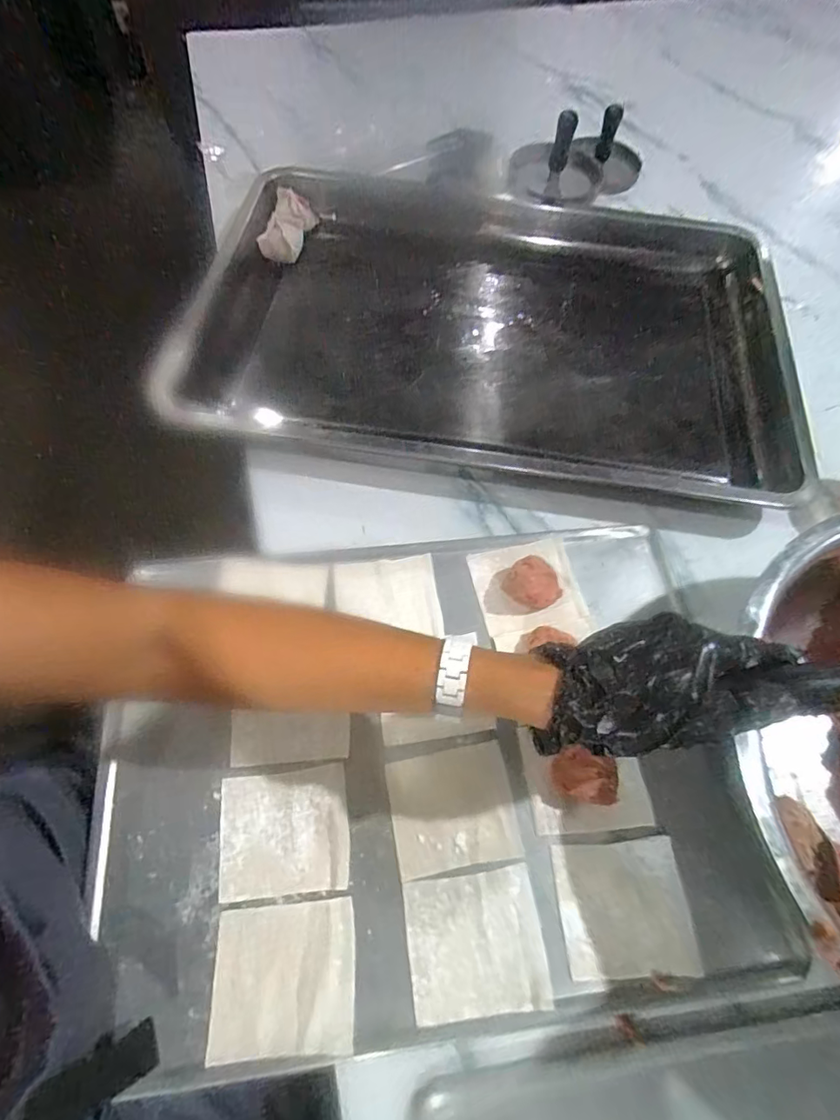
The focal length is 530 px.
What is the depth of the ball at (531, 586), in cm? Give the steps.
Edge pixels: (514, 562), (549, 607)
True size ≈ 4.6 cm
Size in the image = √((549 − 514)² + (607 − 562)²) = 57 px
Depth = focal length × true size / size in the image = 530 × 4.6 / 57 = 42.8 cm
